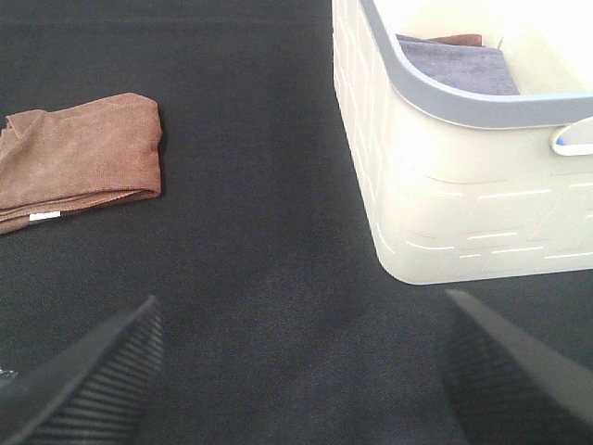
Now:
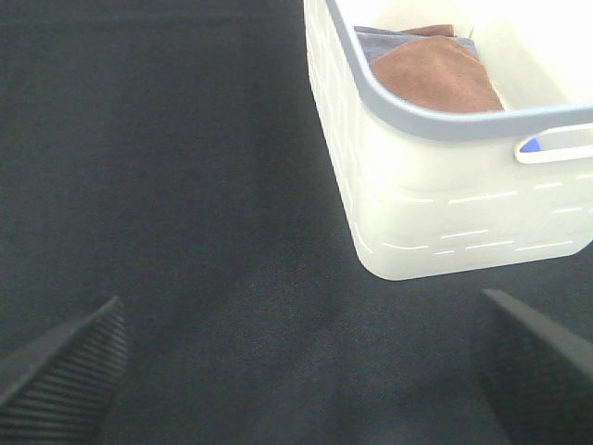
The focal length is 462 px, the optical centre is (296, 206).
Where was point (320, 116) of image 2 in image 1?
[343, 118]
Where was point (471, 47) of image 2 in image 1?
[499, 57]
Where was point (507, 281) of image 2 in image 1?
[534, 291]
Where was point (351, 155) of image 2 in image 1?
[376, 150]
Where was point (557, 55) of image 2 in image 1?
[589, 63]
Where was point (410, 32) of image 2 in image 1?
[437, 41]
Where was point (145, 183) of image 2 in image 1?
[166, 177]
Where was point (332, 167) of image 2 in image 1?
[354, 169]
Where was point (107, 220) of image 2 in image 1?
[126, 212]
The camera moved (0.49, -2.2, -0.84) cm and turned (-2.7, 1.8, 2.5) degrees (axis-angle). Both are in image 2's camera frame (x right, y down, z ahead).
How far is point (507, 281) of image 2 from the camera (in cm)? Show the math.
In image 1: (534, 291)
Lens distortion: small
Corrected for the turn = (534, 291) rotated by (2.7, -1.8, -2.5) degrees = (517, 258)
Parallax in y = 258 - 281 = -23 px
Pixels from centre = 258 - 206 = 52 px
Depth = (focal length * move down - pixels from centre * move ahead) / parallax = (462 * (-2.2) - 52 * (-0.84)) / (-23) = (-1016.4 - (-43.68)) / (-23) = -972.72 / (-23) = 42.3 cm
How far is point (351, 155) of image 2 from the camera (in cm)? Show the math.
In image 1: (376, 150)
Lens distortion: small
Corrected for the turn = (376, 150) rotated by (2.7, -1.8, -2.5) degrees = (359, 125)
Parallax in y = 125 - 155 = -30 px
Pixels from centre = 125 - 206 = -81 px
Depth = (focal length * move down - pixels from centre * move ahead) / parallax = (462 * (-2.2) - (-81) * (-0.84)) / (-30) = (-1016.4 - 68.04) / (-30) = -1084.44 / (-30) = 36.1 cm
